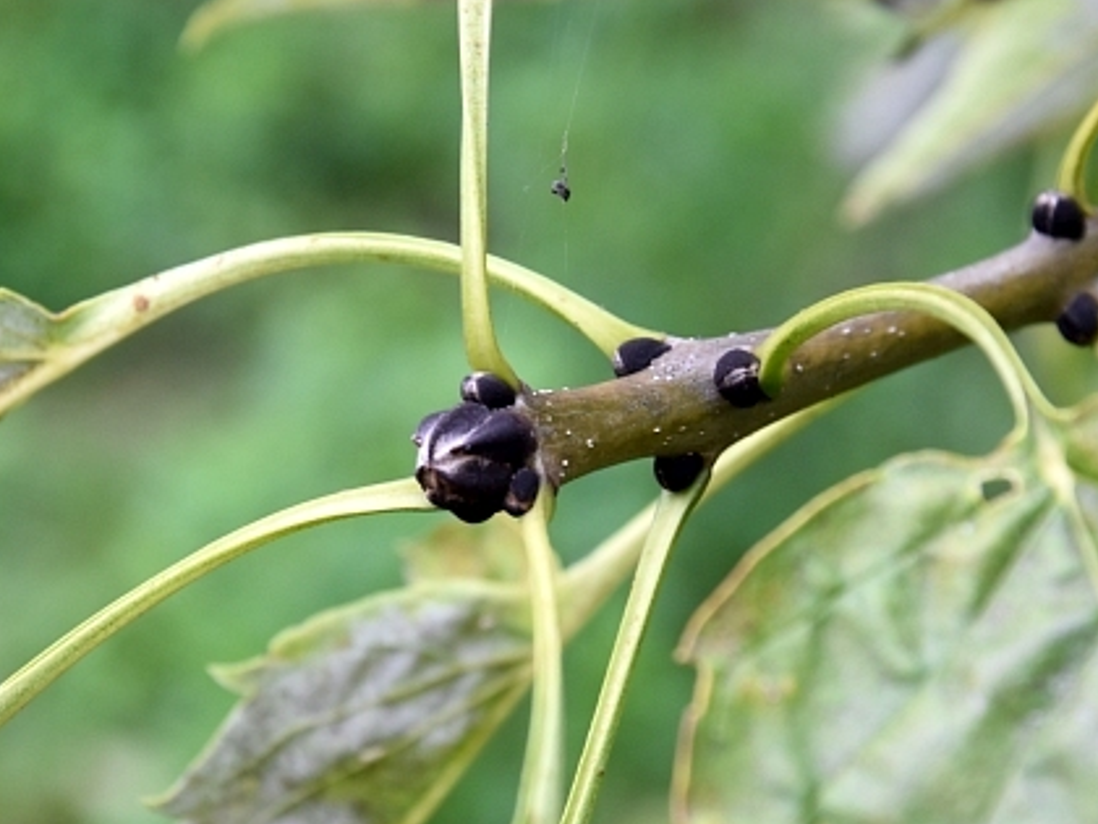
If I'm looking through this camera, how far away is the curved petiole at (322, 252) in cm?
23.9

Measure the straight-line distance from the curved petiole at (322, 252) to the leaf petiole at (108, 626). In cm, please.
4.0

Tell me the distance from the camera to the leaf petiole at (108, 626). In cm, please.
22.2

